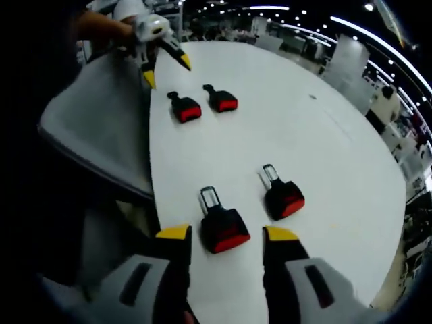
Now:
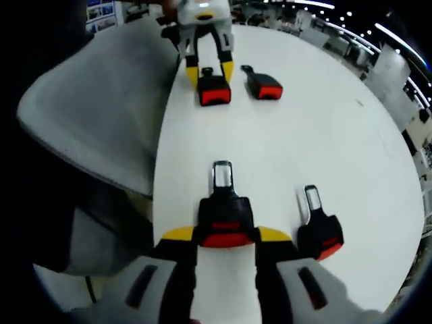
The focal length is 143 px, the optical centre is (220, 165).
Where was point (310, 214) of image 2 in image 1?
[271, 183]
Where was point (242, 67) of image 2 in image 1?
[204, 86]
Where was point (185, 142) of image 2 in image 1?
[170, 152]
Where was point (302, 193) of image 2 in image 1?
[263, 173]
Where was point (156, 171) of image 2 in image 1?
[153, 175]
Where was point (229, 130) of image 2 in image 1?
[201, 139]
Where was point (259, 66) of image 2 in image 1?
[219, 83]
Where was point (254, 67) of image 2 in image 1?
[214, 85]
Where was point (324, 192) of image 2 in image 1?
[281, 169]
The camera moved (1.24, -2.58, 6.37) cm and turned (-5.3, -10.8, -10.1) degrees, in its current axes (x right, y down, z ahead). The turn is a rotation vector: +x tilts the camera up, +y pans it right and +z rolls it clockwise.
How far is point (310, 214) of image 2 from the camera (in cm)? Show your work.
Same point in image 1: (271, 183)
Lens distortion: too large to triangulate
Depth: about 12.6 cm
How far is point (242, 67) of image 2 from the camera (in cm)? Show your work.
Same point in image 1: (204, 86)
Lens distortion: too large to triangulate
Depth: about 29.4 cm
